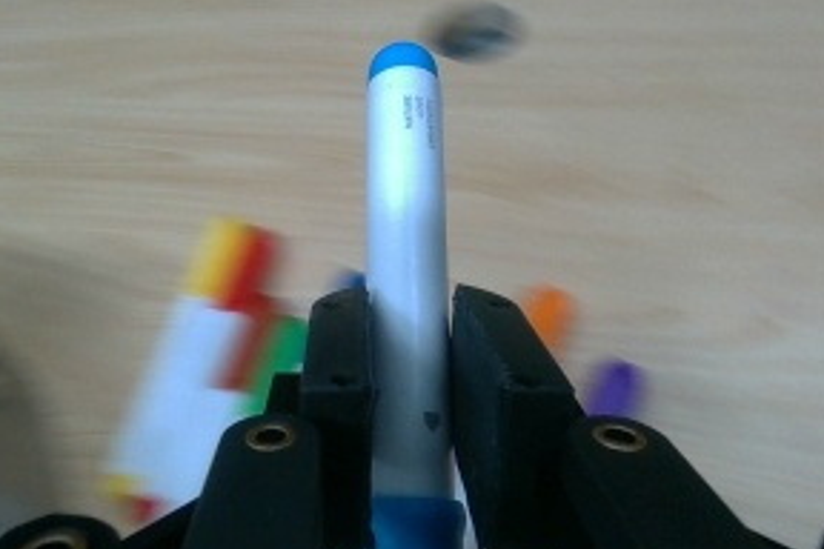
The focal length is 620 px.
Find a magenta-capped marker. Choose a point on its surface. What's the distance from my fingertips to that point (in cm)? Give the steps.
Where the fingertips would meet: pixel (397, 350), depth ~ 11.2 cm
Magenta-capped marker: pixel (616, 390), depth ~ 21.5 cm
Forward = object depth - fingertip depth = 21.5 - 11.2 = 10.3 cm
Right of the fingertips ~ 8.4 cm
Down from the fingertips ~ 2.0 cm
Total distance = sqrt(forward**2 + right**2 + down**2) = sqrt(10.3**2 + 8.4**2 + 2.0**2) = 13.4 cm
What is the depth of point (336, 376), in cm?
8.1
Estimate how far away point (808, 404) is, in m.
0.210
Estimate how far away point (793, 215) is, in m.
0.245
